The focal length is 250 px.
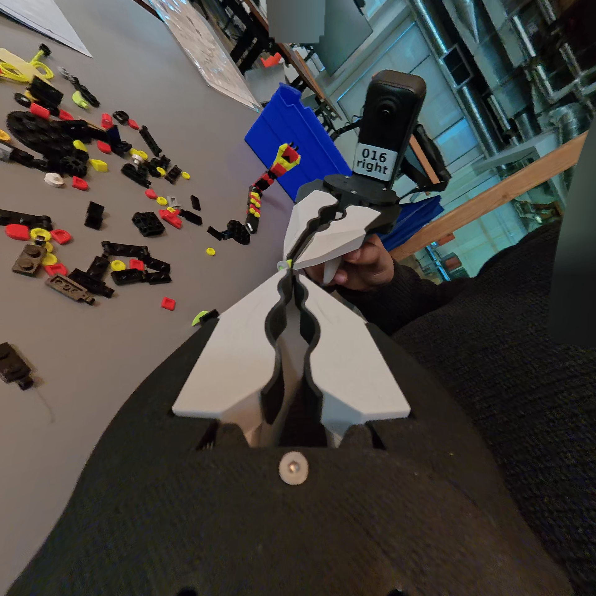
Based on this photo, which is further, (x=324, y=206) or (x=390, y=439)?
(x=324, y=206)

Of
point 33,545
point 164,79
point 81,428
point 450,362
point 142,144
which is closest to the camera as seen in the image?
point 33,545

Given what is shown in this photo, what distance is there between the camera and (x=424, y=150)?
57.26 inches

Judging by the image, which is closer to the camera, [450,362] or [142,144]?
[450,362]

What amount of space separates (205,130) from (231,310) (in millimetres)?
359

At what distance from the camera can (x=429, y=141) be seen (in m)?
1.432

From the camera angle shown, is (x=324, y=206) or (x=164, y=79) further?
(x=164, y=79)

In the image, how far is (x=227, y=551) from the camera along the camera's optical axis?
4.0cm

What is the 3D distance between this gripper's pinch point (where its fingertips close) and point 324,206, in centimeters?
8.1

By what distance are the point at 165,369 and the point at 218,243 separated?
0.670 feet

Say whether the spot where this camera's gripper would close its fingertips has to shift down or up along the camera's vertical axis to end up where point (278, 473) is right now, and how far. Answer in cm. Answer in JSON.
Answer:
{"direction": "down", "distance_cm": 4.9}

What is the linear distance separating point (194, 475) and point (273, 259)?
29.5 cm

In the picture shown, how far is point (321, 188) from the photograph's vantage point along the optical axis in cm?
23.1

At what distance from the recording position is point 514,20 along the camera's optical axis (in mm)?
2926

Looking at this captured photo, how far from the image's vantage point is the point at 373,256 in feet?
0.779

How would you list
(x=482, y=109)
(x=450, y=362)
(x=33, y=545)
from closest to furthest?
(x=33, y=545) → (x=450, y=362) → (x=482, y=109)

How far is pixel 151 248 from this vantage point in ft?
0.633

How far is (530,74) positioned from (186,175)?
496.7 centimetres

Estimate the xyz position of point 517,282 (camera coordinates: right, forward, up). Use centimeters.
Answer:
(19.4, 22.1, 1.4)

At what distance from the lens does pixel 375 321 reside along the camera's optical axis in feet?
1.162

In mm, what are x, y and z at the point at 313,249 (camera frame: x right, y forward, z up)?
(10, 163, 32)

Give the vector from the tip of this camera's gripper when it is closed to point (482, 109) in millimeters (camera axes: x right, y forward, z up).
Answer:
(3477, 4566, 3544)

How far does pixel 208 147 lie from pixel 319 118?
4.883 m

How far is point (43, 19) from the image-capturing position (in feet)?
0.705

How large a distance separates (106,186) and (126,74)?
0.185 metres

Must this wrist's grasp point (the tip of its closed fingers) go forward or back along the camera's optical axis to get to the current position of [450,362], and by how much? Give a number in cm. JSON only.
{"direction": "forward", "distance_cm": 4.3}

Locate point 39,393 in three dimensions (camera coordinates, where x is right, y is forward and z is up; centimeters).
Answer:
(-11.6, 11.3, -4.3)
